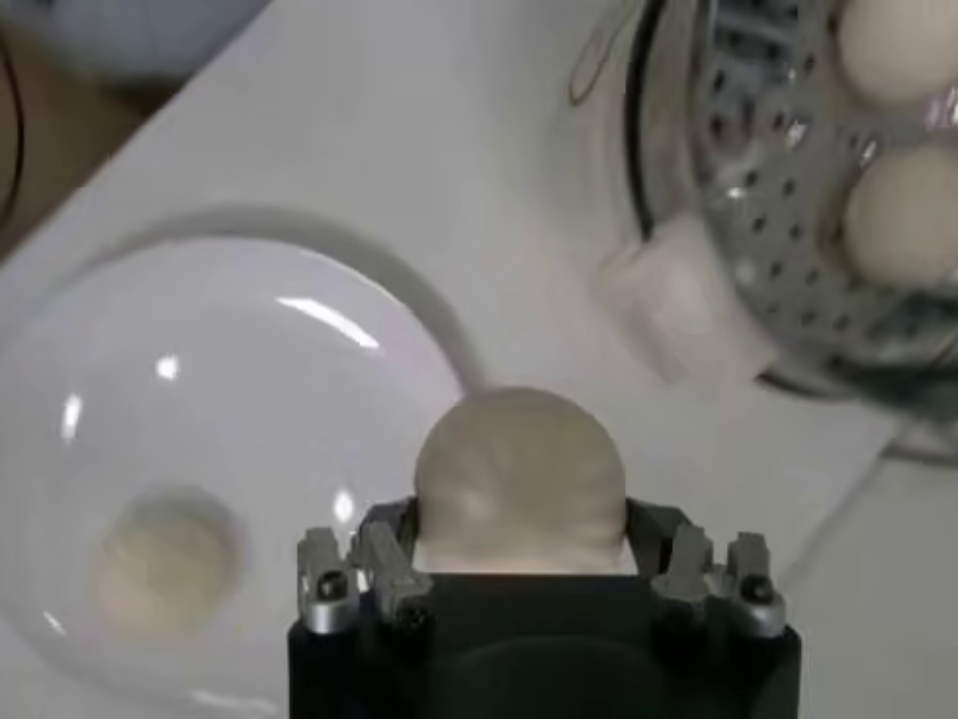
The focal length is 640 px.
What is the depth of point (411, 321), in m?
0.435
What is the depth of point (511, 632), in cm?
14.7
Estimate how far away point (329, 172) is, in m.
0.434
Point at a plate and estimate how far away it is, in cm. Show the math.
Location: (225, 374)
Endpoints: (63, 668), (307, 250)
Span in pixels = sqrt((307 - 63)^2 + (668 - 250)^2) = 484 px
Actual span ≈ 32.4 cm
Distance from the camera = focal length * actual span / span in pixels = 640 * 32.4 / 484 = 42.8 cm
